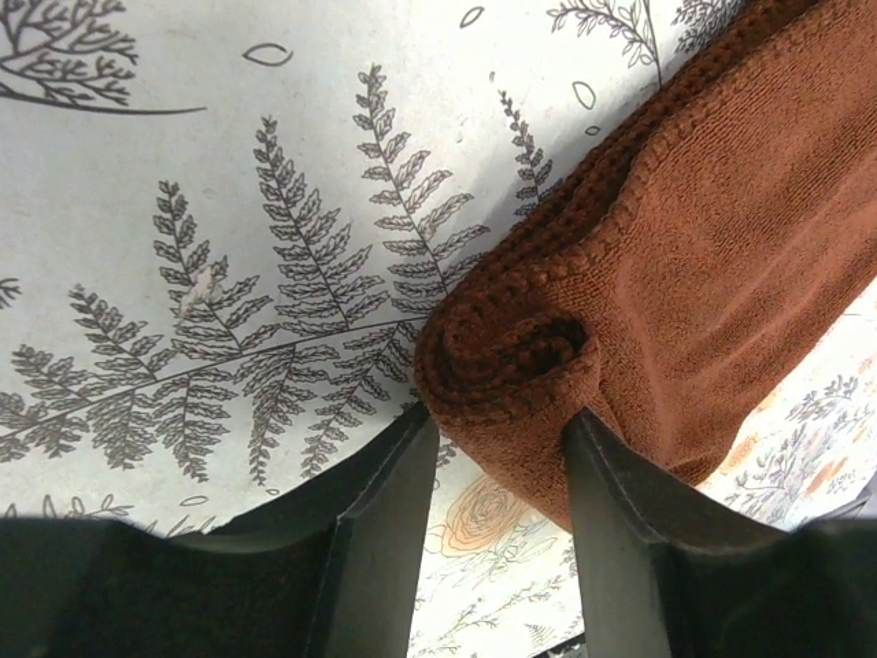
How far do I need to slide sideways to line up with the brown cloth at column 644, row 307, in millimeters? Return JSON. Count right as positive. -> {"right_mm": 40}
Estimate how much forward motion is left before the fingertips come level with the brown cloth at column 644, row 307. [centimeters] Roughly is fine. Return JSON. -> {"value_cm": 3}
